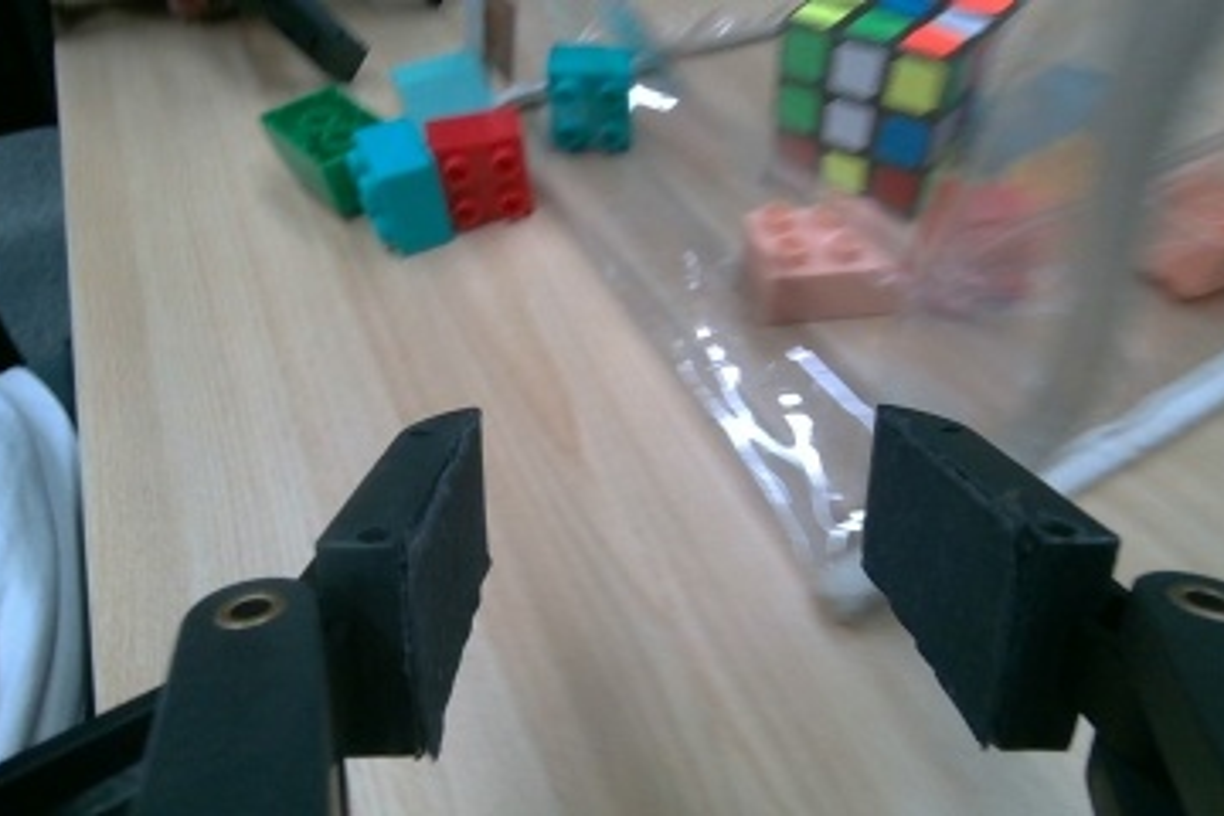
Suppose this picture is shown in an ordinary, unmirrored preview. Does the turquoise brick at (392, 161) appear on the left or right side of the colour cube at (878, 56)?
left

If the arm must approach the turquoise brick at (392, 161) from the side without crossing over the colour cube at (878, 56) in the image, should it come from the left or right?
left

